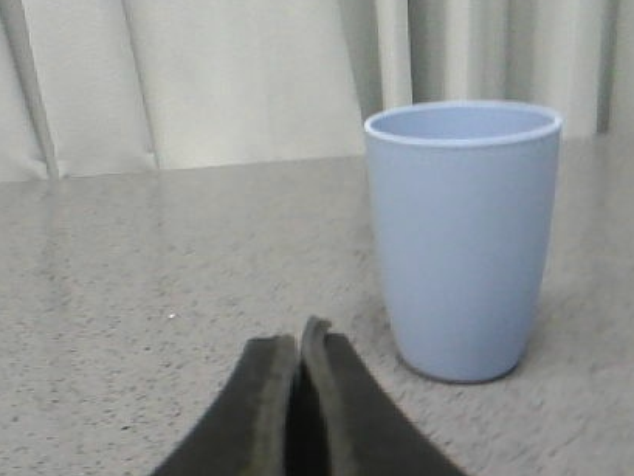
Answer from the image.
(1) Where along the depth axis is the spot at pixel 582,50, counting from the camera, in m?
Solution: 0.692 metres.
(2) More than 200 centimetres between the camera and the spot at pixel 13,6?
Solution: No.
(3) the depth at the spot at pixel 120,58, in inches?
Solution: 25.2 inches.
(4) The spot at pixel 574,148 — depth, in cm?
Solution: 68.0 centimetres.
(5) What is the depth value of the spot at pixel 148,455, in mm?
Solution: 286 millimetres.
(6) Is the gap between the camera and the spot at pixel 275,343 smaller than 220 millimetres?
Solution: Yes.
